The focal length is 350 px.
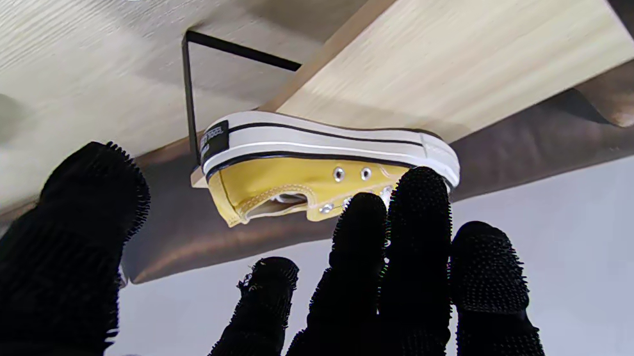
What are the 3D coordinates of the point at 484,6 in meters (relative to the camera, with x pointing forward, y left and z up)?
(0.159, -0.076, 0.078)

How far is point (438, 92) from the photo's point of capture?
23.1cm

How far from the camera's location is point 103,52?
37.1 centimetres

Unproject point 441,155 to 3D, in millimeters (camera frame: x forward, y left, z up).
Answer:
(285, -101, 18)

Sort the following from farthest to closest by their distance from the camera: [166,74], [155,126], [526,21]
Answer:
[155,126] > [166,74] > [526,21]

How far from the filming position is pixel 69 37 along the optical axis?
13.44 inches

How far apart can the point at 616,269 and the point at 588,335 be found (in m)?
0.065

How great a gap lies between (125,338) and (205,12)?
0.535m

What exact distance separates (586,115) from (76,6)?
490 mm

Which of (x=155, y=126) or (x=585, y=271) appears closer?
(x=585, y=271)

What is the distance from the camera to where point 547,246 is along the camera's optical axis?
0.340m

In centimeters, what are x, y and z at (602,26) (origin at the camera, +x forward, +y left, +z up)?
(19.3, -15.7, 8.4)

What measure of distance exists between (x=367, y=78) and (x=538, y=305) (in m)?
0.287

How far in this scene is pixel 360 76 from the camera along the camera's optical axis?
196 millimetres

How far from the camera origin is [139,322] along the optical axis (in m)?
0.563

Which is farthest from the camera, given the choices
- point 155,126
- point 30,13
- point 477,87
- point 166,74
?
point 155,126

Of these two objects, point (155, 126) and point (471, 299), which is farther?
point (155, 126)

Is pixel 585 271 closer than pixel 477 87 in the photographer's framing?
No

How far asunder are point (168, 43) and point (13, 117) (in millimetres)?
264

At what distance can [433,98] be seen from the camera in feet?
0.773

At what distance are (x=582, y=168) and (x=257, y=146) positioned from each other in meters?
0.318

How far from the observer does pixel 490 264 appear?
0.090m

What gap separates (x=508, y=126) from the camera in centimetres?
37.2
